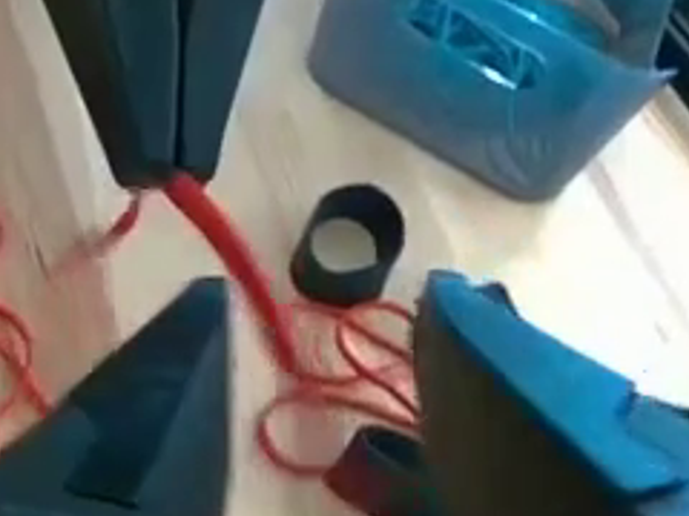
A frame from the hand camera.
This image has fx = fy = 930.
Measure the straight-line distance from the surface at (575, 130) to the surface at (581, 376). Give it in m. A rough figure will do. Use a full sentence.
A string stretched from the surface at (575, 130) to the surface at (581, 376) would measure 0.30 metres.
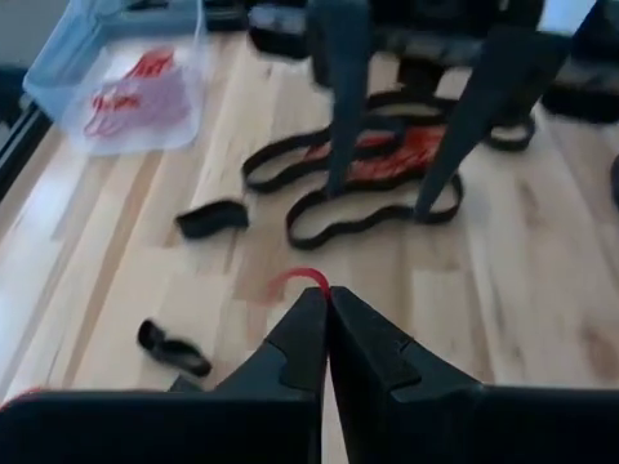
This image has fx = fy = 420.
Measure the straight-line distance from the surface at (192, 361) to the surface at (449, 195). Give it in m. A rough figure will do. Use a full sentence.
A string stretched from the surface at (192, 361) to the surface at (449, 195) would measure 0.23 metres.
